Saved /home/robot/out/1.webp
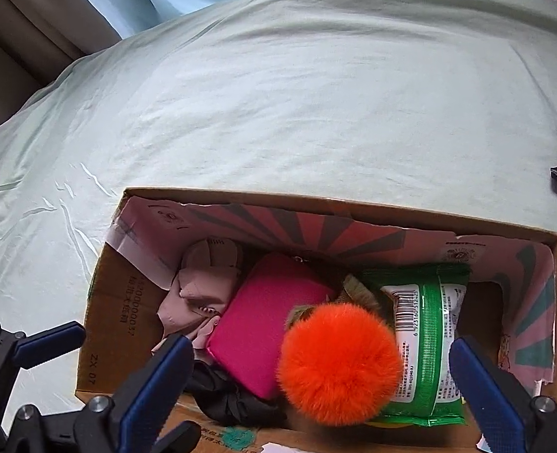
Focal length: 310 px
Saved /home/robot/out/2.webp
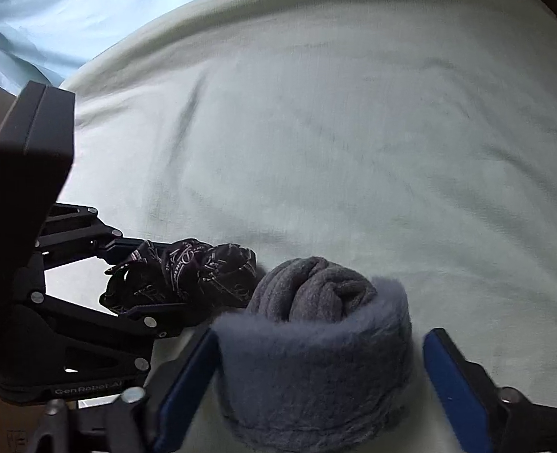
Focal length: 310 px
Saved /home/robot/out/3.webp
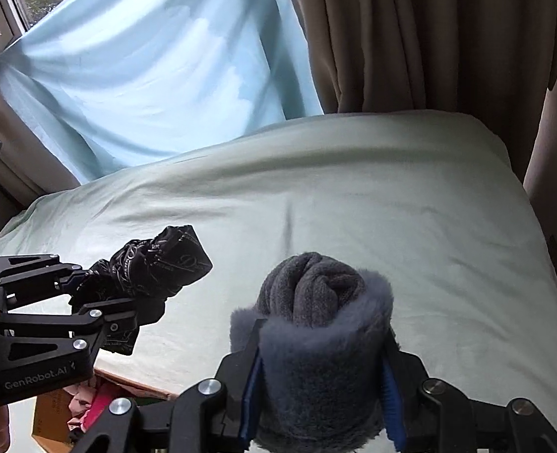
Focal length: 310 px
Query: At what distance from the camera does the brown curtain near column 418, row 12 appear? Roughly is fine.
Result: About 44 centimetres
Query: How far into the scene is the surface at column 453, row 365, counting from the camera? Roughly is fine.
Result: About 28 centimetres
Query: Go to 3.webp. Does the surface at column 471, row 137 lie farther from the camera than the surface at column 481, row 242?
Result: Yes
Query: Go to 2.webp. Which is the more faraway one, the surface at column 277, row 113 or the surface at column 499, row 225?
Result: The surface at column 277, row 113
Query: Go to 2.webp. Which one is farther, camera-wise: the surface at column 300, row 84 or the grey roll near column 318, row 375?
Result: The surface at column 300, row 84
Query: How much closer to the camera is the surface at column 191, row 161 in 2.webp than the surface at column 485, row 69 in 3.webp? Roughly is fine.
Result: 25 centimetres
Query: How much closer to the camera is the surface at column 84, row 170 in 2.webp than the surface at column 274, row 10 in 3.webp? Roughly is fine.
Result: 31 centimetres
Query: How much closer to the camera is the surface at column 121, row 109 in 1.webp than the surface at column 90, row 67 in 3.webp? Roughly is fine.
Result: 28 centimetres
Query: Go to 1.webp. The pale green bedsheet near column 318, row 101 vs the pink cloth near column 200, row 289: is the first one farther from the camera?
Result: Yes
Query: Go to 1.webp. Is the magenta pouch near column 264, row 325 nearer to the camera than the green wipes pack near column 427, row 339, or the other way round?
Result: The green wipes pack
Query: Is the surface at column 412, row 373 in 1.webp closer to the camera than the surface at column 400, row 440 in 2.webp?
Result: No
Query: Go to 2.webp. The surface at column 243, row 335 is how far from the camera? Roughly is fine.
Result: About 9 centimetres
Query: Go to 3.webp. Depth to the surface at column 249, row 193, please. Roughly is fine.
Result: About 56 centimetres
